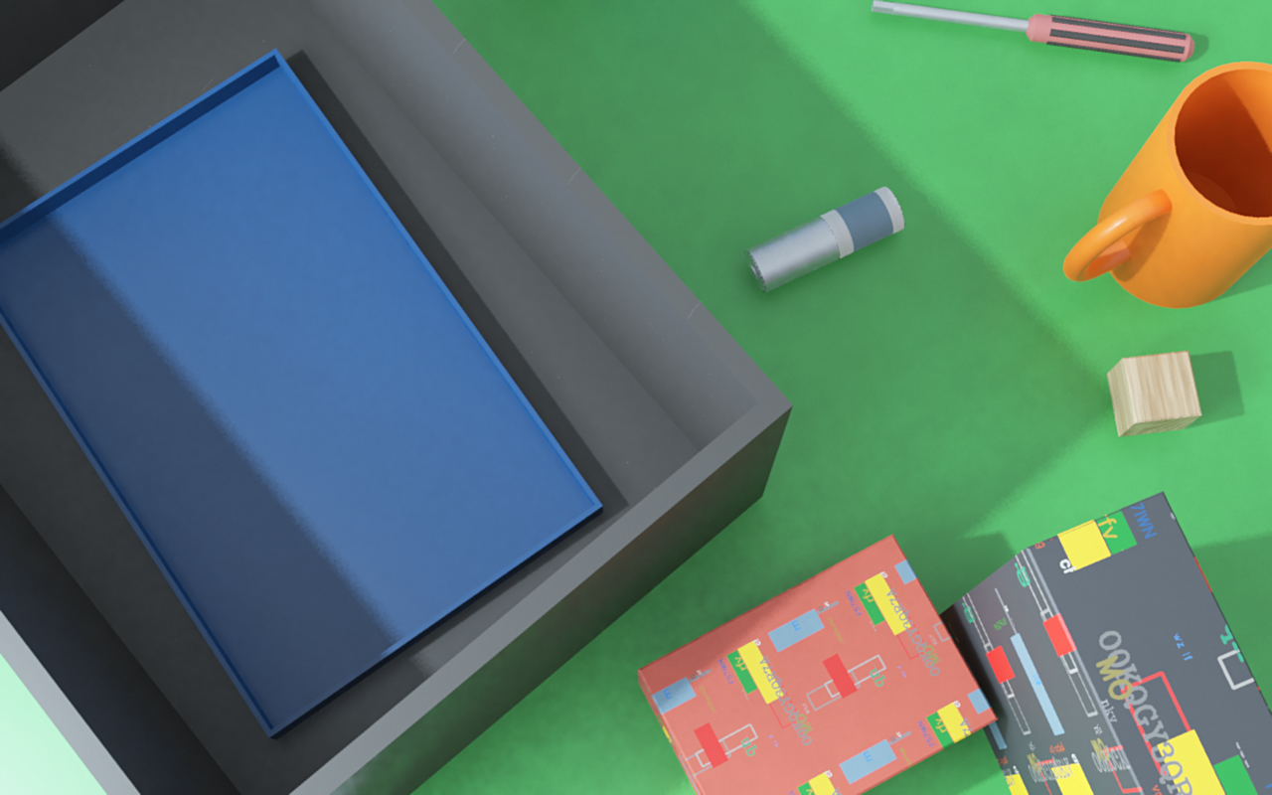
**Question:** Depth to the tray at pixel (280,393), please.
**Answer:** 79.4 cm

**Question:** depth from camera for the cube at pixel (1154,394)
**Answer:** 76.8 cm

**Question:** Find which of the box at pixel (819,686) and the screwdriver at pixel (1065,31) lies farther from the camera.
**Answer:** the screwdriver

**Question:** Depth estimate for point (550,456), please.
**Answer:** 78.6 cm

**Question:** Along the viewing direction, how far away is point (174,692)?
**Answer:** 76.5 cm

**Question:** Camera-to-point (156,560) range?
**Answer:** 76.3 cm

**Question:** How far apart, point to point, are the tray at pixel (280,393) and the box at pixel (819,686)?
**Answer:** 27.2 cm

